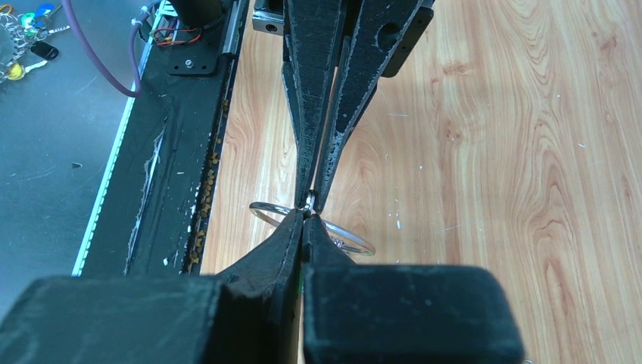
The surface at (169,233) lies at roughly 370 mm from the camera.
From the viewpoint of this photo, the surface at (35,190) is 407 mm away.
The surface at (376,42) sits 111 mm from the camera.
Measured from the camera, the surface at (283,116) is 406 mm away.
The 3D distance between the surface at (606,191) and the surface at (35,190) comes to 660 mm.
